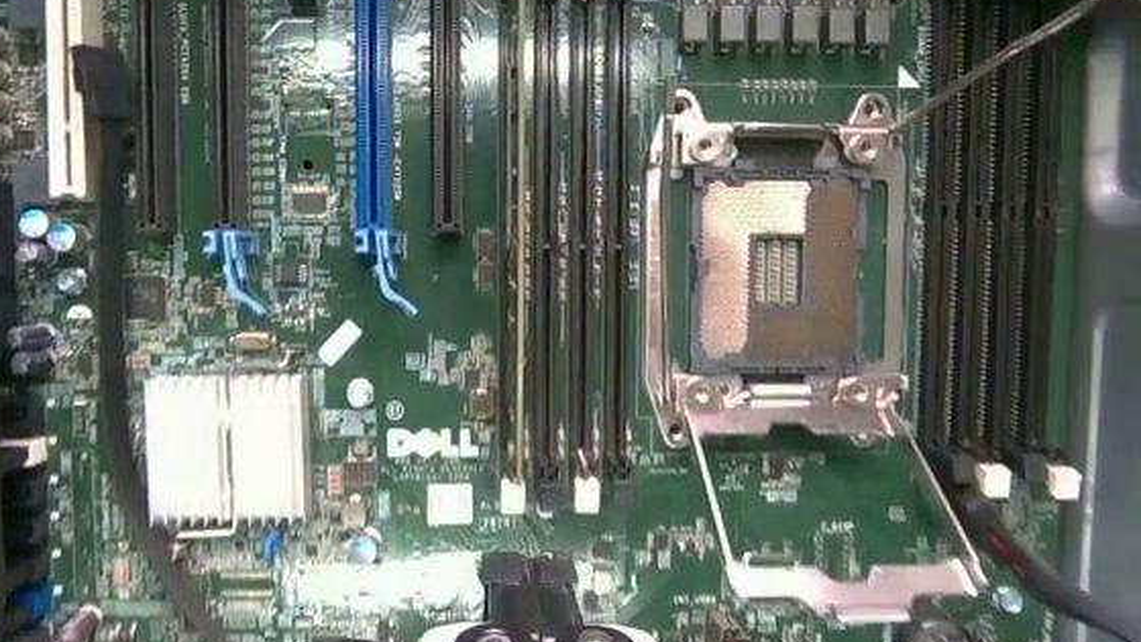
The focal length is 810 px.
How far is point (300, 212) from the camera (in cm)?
22.9
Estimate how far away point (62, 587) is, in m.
0.234
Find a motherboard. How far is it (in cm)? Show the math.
Position in the image: (545, 241)
Opposite edges: (23, 295), (1070, 295)
Size in pixels = 1070 - 23 = 1047 px
Real size: about 30.6 cm
Depth = focal length * real size / size in pixels = 810 * 30.6 / 1047 = 23.7 cm
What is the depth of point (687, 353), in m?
0.232
